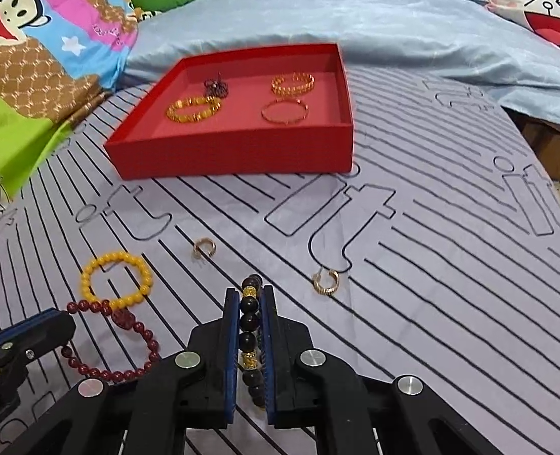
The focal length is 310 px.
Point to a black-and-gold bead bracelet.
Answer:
(248, 339)

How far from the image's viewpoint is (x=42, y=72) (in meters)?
0.417

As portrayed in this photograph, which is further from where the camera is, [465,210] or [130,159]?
[130,159]

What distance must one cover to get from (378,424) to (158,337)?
168mm

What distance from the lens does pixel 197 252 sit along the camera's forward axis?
23.7cm

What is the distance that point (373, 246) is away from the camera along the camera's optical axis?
0.224 m

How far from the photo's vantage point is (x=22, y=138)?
0.366 meters

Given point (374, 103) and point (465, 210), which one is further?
point (374, 103)

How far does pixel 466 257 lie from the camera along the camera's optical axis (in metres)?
0.205

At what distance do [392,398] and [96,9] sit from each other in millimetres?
930

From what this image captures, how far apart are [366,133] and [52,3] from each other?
75.2cm

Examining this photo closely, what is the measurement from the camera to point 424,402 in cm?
6.2

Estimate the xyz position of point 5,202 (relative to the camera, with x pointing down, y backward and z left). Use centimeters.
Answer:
(-3.8, -36.1, 44.0)

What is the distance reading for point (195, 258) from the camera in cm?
23.4

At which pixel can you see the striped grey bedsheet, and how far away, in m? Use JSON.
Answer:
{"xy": [426, 286], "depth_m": 0.197}

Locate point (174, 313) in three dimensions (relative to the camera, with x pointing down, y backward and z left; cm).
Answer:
(6.1, -20.5, 7.3)

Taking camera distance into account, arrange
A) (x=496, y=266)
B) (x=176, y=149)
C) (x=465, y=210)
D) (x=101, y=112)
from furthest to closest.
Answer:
(x=101, y=112) → (x=176, y=149) → (x=465, y=210) → (x=496, y=266)

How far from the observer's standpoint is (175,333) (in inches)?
7.66

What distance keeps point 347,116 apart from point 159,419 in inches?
10.62

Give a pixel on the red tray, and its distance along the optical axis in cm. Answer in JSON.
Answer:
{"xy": [239, 157], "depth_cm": 27.2}
